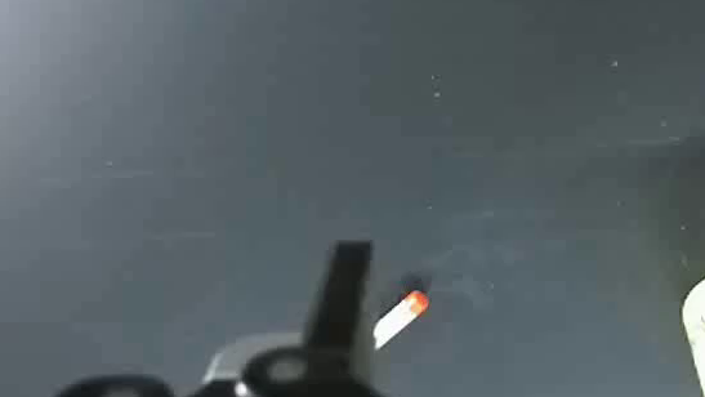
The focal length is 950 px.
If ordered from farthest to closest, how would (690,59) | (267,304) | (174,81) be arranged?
(267,304), (174,81), (690,59)

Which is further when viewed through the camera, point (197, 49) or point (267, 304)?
point (267, 304)

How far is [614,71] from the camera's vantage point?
614mm

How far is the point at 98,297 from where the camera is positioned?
2.540 ft

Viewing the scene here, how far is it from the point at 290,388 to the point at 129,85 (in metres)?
0.57

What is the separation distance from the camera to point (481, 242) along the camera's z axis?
0.71 meters

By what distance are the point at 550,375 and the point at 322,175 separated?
0.27m

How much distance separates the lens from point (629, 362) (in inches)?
30.41

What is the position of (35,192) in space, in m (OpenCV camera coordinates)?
(-0.228, -0.005, 0.717)

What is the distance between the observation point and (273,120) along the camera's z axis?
0.66m

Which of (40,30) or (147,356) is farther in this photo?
(147,356)

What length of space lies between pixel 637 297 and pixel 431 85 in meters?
0.25

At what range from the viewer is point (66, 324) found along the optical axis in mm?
794

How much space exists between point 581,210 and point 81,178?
1.193 feet

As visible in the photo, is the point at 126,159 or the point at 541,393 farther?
the point at 541,393

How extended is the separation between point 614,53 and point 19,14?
15.19 inches

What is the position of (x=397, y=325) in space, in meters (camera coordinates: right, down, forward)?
(0.036, 0.100, 0.746)

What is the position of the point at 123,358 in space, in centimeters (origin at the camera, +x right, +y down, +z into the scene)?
(-18.7, 13.2, 81.4)

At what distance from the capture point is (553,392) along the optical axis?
80.0cm

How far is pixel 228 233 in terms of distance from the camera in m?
0.72

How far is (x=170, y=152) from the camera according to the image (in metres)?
0.69

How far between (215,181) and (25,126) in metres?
0.13

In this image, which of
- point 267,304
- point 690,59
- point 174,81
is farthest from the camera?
point 267,304
